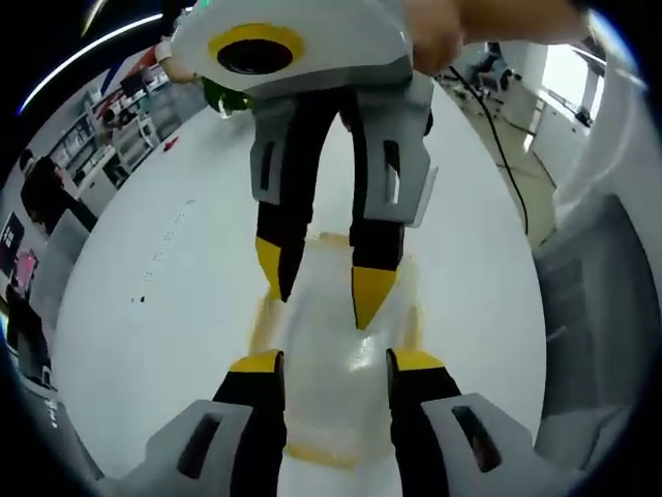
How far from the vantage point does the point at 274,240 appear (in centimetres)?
12.6

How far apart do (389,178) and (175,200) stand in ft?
1.565

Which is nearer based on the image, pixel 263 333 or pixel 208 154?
pixel 263 333

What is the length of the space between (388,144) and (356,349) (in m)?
0.188

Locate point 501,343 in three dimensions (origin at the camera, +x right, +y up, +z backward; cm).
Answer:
(18.8, -10.6, -18.1)

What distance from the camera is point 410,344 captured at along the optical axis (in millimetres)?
199

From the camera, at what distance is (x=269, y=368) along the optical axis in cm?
8.4

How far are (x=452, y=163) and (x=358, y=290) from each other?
0.372 m

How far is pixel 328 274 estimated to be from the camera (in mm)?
251

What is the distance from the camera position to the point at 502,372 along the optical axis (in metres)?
0.162

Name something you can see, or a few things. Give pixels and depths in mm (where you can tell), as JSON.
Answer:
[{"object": "grey chair", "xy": [590, 342]}, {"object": "clear plastic food container", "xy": [336, 342]}, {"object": "white round table", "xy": [155, 311], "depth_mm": 236}]

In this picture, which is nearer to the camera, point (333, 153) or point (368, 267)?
point (368, 267)

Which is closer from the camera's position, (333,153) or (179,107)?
(333,153)

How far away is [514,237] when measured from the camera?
0.831ft

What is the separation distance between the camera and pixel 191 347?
208 millimetres

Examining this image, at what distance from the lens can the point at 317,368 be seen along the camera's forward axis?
19.4 cm

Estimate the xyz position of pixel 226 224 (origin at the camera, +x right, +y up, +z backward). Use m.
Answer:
(-0.173, 0.040, -0.312)

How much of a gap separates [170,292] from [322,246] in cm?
23.9
